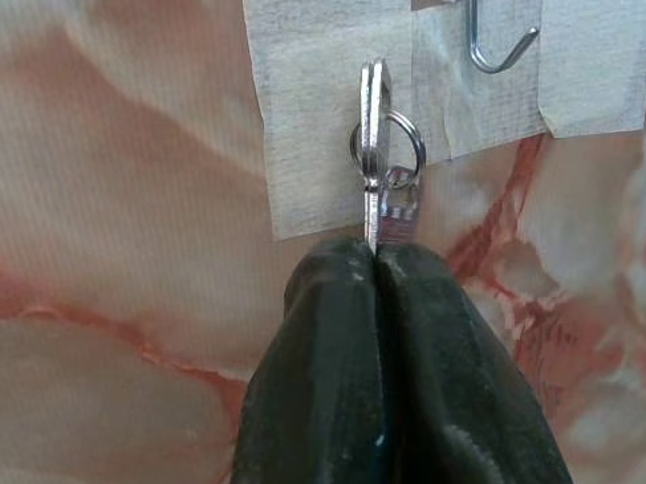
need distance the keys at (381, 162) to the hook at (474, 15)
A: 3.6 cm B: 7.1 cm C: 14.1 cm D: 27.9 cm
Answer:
A
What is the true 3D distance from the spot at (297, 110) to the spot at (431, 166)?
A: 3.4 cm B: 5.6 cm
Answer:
A
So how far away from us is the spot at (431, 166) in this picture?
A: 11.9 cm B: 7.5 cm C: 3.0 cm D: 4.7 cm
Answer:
A
